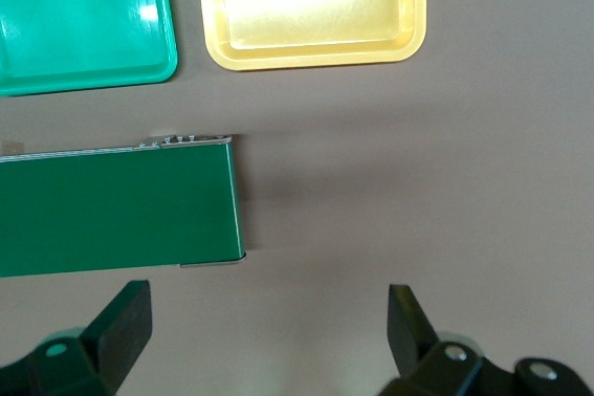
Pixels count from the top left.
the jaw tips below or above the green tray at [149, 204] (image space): below
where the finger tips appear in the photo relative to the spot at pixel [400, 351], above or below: above
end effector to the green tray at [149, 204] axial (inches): 13
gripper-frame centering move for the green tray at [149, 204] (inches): left: 7, down: 2
